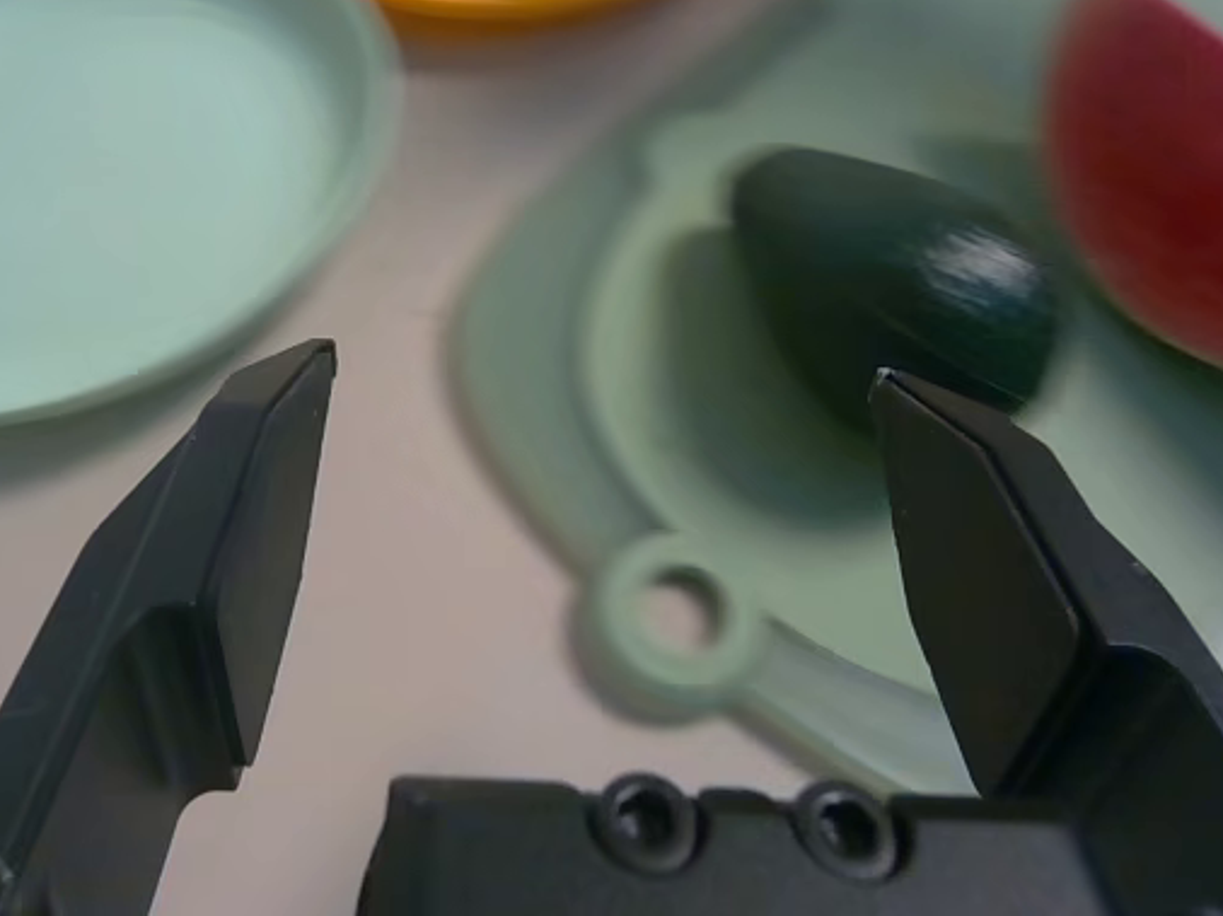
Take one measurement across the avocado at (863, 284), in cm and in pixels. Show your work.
True span: about 5.9 cm
Edges: (754, 295), (1046, 266)
Span in pixels = sqrt((1046 - 754)^2 + (295 - 266)^2) = 293 px
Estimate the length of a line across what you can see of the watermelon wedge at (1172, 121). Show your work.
True span: about 8.0 cm
Edges: (1172, 1), (1172, 341)
Span in pixels = 341 - 1 = 340 px
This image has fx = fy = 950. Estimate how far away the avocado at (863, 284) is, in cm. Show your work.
Distance from the camera = focal length * true span / span in pixels = 950 * 5.9 / 293 = 19.1 cm
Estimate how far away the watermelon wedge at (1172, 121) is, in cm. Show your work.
Distance from the camera = focal length * true span / span in pixels = 950 * 8.0 / 340 = 22.4 cm
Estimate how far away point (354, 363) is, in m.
0.254
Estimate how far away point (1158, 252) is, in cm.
22.2
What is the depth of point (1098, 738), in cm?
7.9
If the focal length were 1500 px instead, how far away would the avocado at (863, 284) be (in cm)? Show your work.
Distance from the camera = focal length * true span / span in pixels = 1500 * 5.9 / 293 = 30.2 cm
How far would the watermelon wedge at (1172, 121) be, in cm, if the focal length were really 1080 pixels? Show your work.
Distance from the camera = focal length * true span / span in pixels = 1080 * 8.0 / 340 = 25.4 cm
